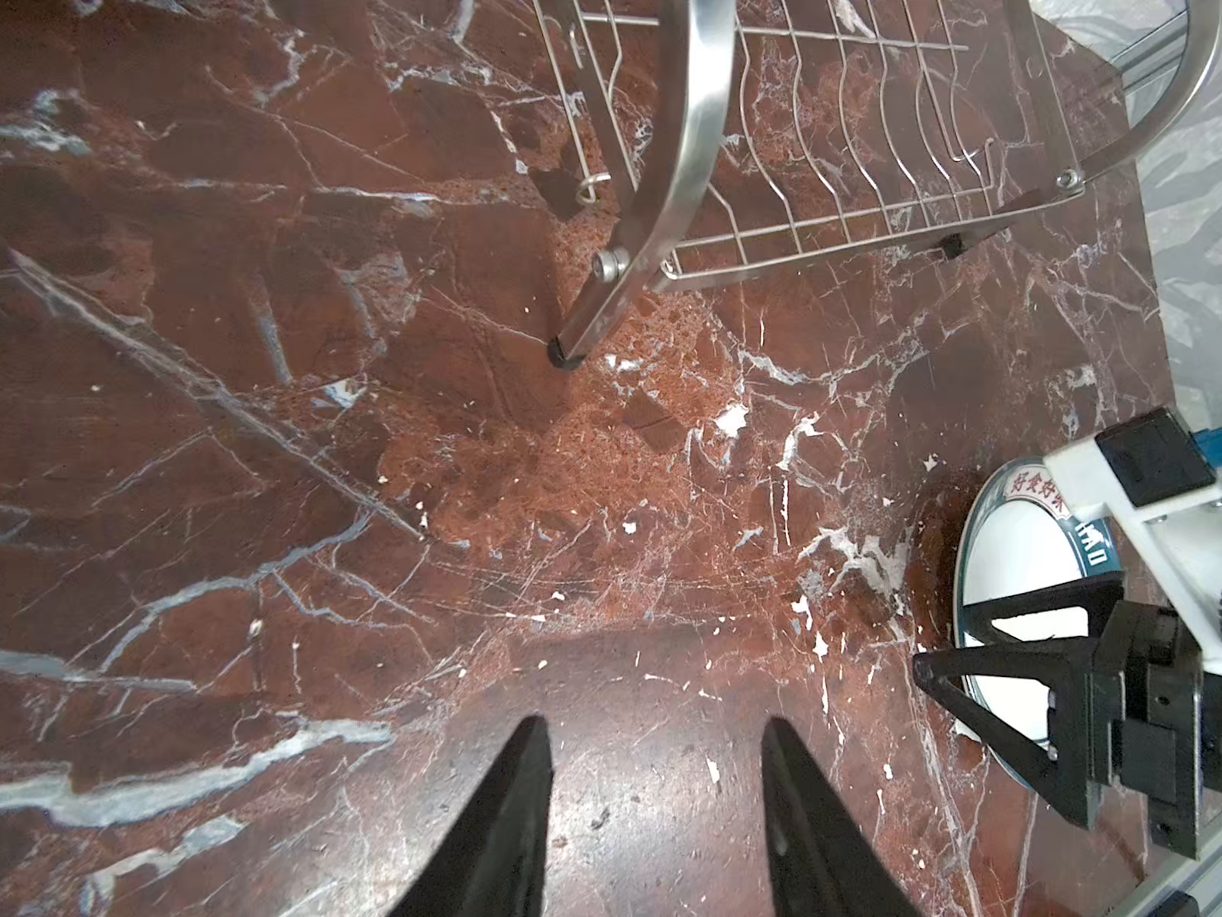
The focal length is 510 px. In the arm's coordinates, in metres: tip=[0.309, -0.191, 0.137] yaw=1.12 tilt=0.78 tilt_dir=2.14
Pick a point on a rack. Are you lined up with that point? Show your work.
Rack: pixel (796, 138)
Spot straight below the gripper: (509, 647)
Error right in the picture ≈ 0.159 m
Error up in the picture ≈ 0.269 m
Picture right, in the arm's axes = (cos(yaw), sin(yaw)) = (cos(1.12), sin(1.12)) = (0.436, 0.900)
Picture up, in the arm's axes = (-sin(yaw), cos(yaw)) = (-0.900, 0.436)
Move = error right · picture right + error up · picture up = 0.159 · (0.436, 0.900) + 0.269 · (-0.900, 0.436) = (-0.173, 0.260) m
Target = tip + move = (0.309, -0.191) + (-0.173, 0.260) = (0.136, 0.069) m
Distance to move = √((-0.173)² + 0.260²) = 0.312 m
Lined up (within 0.02 m)? 0.312 ≥ 0.02, so no
